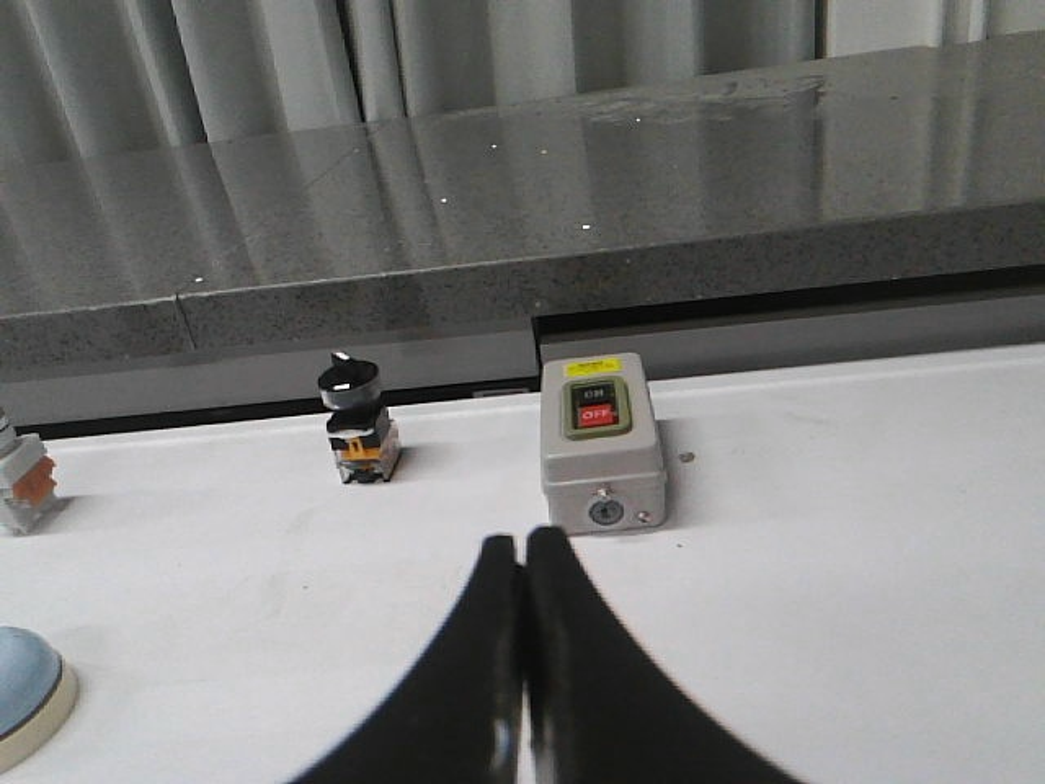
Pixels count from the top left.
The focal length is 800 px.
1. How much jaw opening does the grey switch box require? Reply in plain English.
To fit around the grey switch box, the fingers should spread 5.5 cm.
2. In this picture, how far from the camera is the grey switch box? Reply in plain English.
The camera is separated from the grey switch box by 37.6 cm.
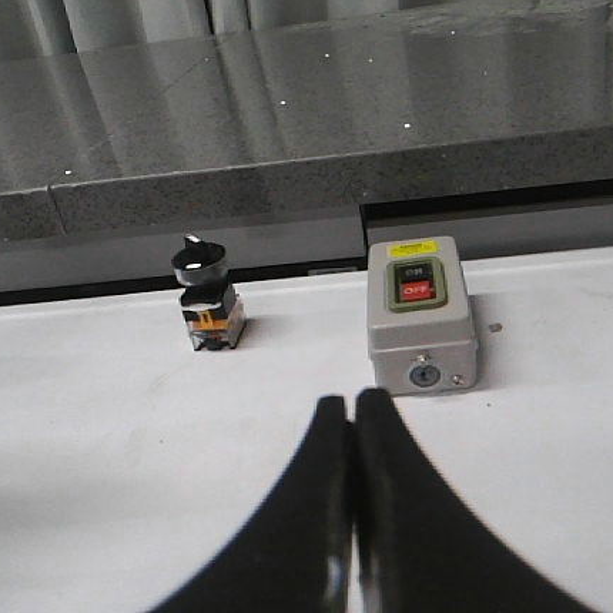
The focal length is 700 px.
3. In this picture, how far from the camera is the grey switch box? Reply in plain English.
The camera is separated from the grey switch box by 37.5 cm.
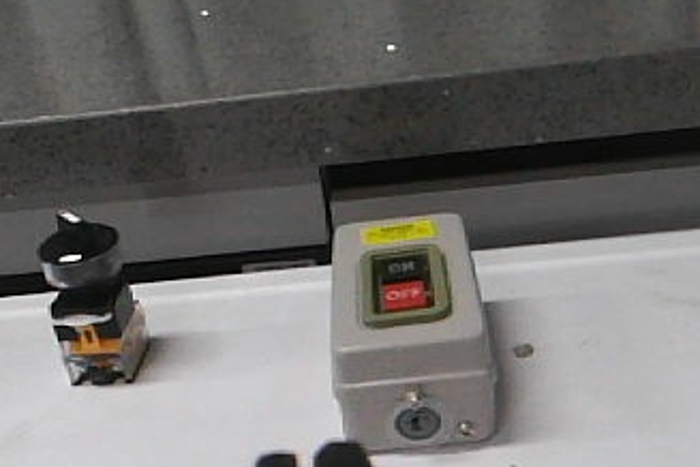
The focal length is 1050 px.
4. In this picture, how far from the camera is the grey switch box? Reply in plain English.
The camera is separated from the grey switch box by 37.5 cm.
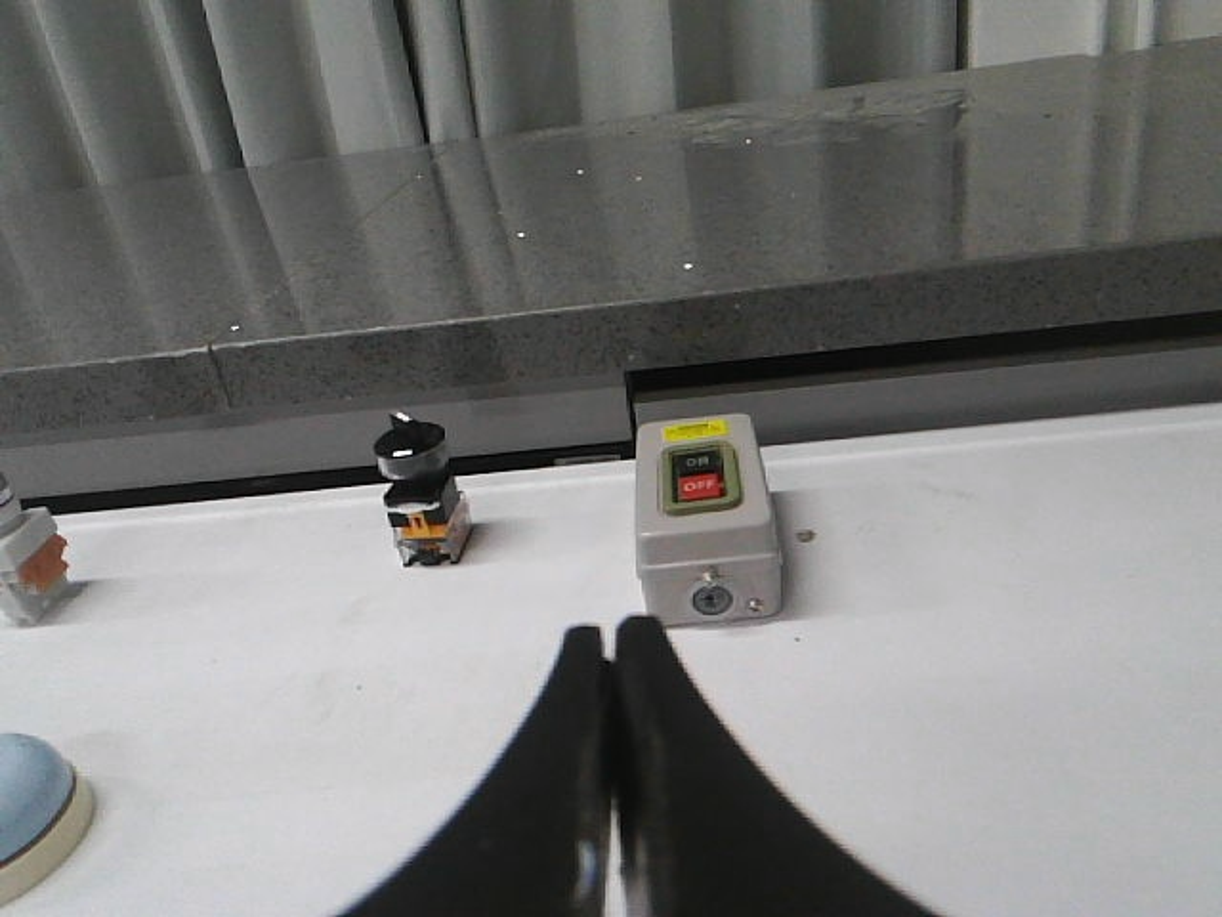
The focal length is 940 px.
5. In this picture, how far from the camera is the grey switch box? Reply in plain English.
The camera is separated from the grey switch box by 37.3 cm.
